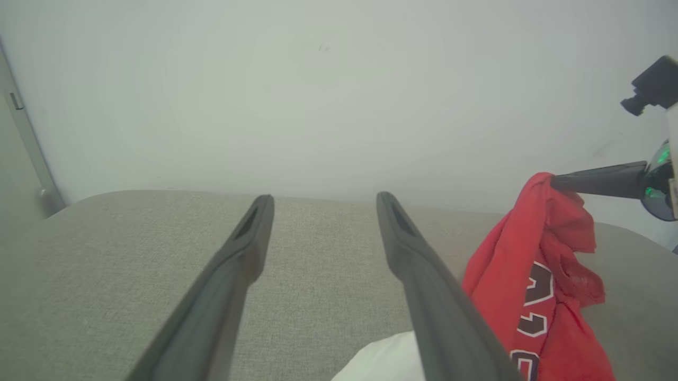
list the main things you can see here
red cloth, white material, grey surface, pale wall, dark gripper fingers, another gripper
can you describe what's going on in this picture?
a robot gripper is holding up a piece of red fabric with white lettering over a grey surface, with a pale wall behind. two dark gripper fingers stick up from the bottom of the view, and there's some white material near the bottom edge.
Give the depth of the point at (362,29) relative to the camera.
Its depth is about 50.6 centimetres.
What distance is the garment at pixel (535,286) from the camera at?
Looks like 26.7 centimetres.
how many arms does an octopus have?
eight
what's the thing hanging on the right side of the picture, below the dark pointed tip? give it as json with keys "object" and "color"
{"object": "cloth with white lettering", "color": "red"}
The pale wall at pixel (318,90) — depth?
Somewhere near 55.1 centimetres.
